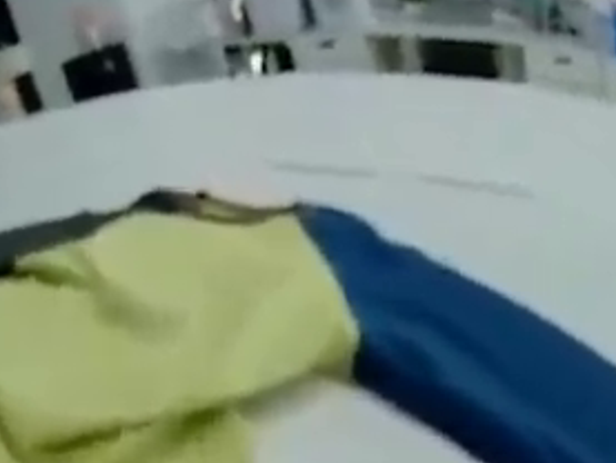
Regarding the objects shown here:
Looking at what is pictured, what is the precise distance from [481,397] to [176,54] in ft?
10.212

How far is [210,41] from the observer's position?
2.719 meters

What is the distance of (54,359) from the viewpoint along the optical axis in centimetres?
24.3

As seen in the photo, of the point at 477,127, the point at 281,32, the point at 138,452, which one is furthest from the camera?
the point at 281,32

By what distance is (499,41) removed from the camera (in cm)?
209.8

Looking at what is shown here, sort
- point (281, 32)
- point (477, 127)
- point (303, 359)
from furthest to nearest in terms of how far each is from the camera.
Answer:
point (281, 32), point (477, 127), point (303, 359)

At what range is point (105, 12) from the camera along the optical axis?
2.525 m

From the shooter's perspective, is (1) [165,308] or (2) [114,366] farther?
(1) [165,308]

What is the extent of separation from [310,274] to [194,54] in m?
3.077

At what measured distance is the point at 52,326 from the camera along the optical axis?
27.4 cm

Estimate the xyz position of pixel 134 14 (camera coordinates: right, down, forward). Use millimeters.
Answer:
(-967, -1419, 2580)

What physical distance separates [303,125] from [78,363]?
1.647ft

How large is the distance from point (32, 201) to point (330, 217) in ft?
1.396

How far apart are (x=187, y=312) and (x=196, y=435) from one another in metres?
0.077

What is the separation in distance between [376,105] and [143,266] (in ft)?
1.767

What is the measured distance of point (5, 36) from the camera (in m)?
2.789

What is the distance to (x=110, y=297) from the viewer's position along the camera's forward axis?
29.0 cm

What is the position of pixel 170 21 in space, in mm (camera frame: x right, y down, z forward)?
(-813, -1455, 2833)

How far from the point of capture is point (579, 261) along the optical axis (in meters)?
0.329

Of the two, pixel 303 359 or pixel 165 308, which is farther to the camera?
pixel 165 308

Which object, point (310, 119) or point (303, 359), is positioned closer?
point (303, 359)

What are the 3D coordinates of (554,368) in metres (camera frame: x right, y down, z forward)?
(0.145, 0.066, 0.231)

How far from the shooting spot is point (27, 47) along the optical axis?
108.83 inches
